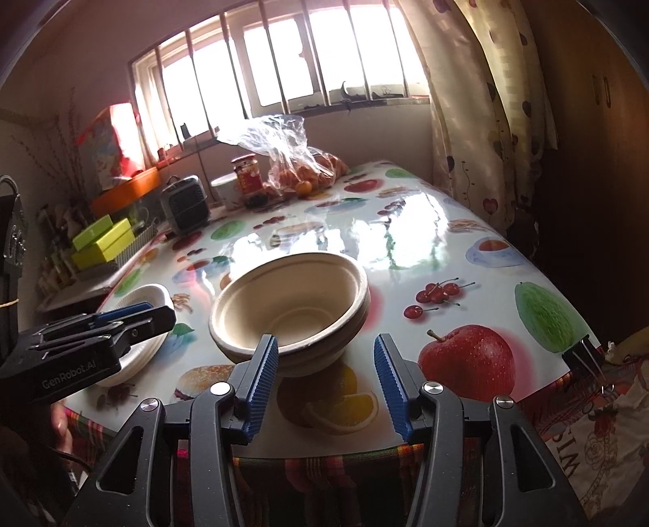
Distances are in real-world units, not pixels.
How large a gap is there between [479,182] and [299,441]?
2.125 ft

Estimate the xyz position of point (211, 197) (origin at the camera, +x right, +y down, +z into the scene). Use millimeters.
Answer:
(-428, -296, 851)

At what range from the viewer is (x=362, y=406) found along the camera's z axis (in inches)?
6.44

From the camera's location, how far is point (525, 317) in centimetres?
17.8

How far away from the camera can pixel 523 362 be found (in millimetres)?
147

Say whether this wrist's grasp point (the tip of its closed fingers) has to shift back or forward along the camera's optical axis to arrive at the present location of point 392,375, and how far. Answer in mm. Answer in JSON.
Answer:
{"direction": "back", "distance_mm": 41}

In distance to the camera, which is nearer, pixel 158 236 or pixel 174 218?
pixel 174 218

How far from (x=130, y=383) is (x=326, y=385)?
0.785 ft

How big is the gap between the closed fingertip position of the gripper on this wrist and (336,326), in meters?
0.024

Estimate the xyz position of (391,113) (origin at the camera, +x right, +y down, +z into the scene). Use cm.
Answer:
(22.7, -54.5, 69.5)

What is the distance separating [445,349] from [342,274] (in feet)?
0.366

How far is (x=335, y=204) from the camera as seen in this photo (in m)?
0.506

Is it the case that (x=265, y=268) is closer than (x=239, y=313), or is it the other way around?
(x=239, y=313)

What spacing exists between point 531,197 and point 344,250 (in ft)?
2.915

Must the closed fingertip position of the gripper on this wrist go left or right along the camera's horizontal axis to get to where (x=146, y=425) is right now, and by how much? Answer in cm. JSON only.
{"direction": "left", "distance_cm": 5.6}

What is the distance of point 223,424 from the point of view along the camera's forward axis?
2.48 inches

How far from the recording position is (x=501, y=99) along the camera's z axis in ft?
1.814

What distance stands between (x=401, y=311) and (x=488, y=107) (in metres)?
0.576

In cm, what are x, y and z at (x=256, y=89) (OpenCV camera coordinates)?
(-24.4, -67.5, 70.2)

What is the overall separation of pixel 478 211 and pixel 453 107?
0.915ft

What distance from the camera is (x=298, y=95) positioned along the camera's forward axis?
74.4cm

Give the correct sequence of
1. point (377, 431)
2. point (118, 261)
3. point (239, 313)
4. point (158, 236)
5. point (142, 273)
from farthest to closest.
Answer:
point (158, 236) → point (118, 261) → point (142, 273) → point (239, 313) → point (377, 431)

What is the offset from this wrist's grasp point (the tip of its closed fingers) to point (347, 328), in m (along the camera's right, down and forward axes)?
(0.014, -0.003, 0.027)

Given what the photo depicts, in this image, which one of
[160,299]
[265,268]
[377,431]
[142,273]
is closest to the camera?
[377,431]

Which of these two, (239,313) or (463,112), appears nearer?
(239,313)

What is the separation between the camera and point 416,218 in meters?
0.375

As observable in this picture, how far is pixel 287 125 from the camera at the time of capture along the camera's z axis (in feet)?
1.980
